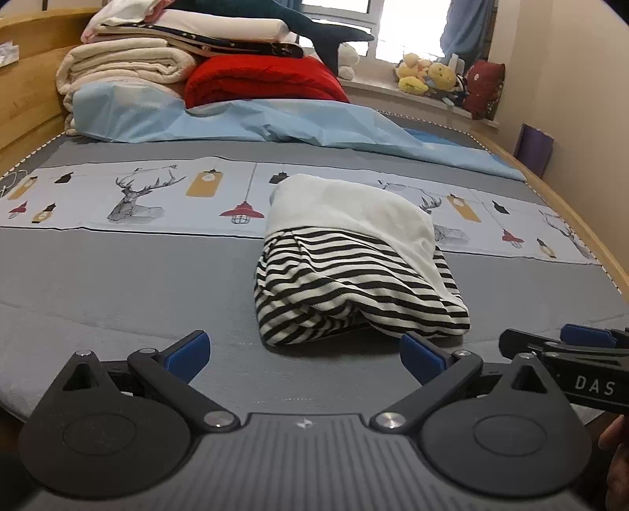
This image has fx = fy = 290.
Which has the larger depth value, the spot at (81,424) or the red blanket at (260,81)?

red blanket at (260,81)

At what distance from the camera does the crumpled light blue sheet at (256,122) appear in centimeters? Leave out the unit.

84.9

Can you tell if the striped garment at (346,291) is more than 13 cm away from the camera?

yes

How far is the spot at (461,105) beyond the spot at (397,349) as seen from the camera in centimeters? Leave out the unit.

104.3

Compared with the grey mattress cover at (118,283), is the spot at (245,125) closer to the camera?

no

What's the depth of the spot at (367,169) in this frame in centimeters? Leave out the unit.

76.4

